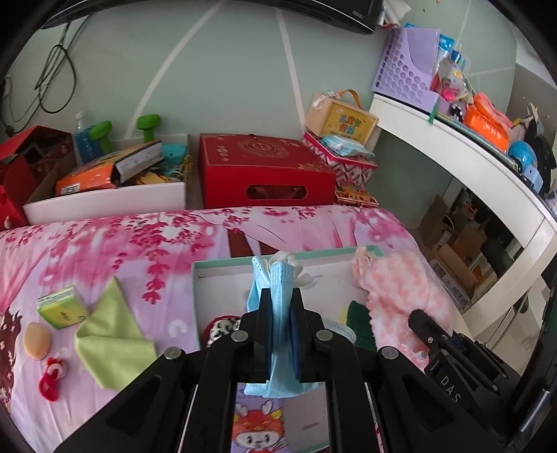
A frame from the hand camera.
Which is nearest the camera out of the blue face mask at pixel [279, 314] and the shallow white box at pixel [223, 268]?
the blue face mask
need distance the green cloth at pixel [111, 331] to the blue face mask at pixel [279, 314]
approximately 20.4 cm
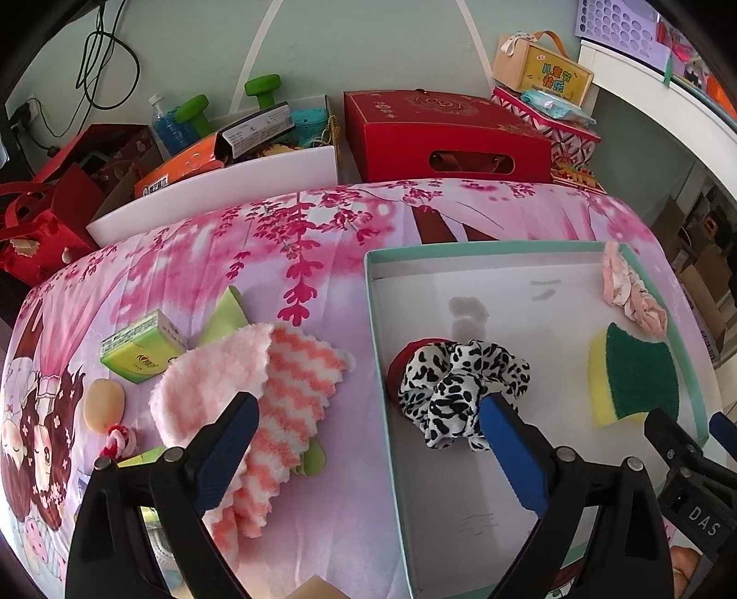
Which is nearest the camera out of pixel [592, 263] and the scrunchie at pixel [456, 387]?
the scrunchie at pixel [456, 387]
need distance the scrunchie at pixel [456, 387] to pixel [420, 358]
approximately 3.0 cm
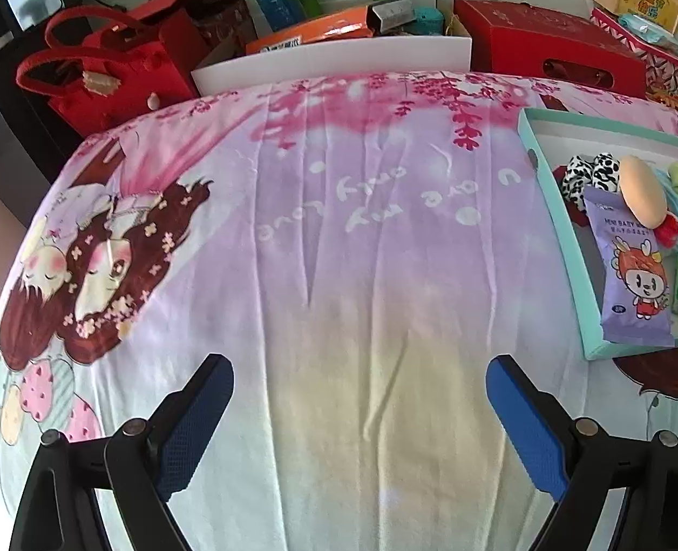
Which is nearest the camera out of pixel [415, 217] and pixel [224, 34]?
pixel [415, 217]
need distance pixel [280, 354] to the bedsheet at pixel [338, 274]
approximately 6.3 cm
